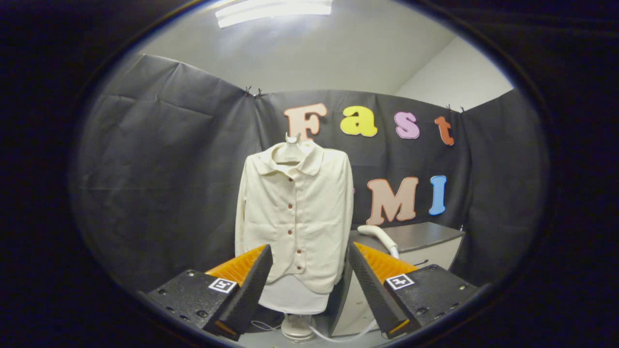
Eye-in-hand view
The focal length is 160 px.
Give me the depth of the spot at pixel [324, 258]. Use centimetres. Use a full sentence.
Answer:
The camera sees the spot at pixel [324, 258] at a depth of 46.2 centimetres.
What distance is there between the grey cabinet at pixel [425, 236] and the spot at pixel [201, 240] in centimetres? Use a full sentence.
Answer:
The estimated distance from the spot at pixel [201, 240] to the grey cabinet at pixel [425, 236] is 91.3 centimetres.
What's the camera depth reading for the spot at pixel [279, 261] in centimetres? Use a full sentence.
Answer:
Along the camera's viewing axis, the spot at pixel [279, 261] is 47.1 centimetres out.
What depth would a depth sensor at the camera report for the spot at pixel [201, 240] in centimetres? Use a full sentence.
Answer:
The depth of the spot at pixel [201, 240] is 48.3 centimetres.
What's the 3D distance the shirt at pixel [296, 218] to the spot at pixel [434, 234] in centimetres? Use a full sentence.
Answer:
The distance of the shirt at pixel [296, 218] from the spot at pixel [434, 234] is about 57.1 centimetres.
